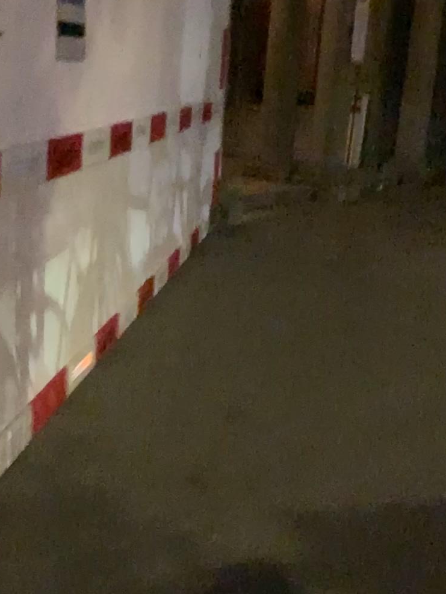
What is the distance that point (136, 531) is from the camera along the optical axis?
2.98m

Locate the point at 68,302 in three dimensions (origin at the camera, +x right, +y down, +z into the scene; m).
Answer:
(-0.68, 0.02, 4.18)

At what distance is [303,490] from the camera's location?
3.38 meters

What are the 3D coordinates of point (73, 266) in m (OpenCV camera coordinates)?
(-0.65, -0.13, 4.17)

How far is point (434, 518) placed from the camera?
327cm

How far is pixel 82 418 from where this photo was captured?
3.86 metres

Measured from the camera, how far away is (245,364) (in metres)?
4.69

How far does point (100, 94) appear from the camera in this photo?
4.34m

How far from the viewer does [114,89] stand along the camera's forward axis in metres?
4.58

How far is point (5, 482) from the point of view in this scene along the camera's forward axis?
10.7 feet

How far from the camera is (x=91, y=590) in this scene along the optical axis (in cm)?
262
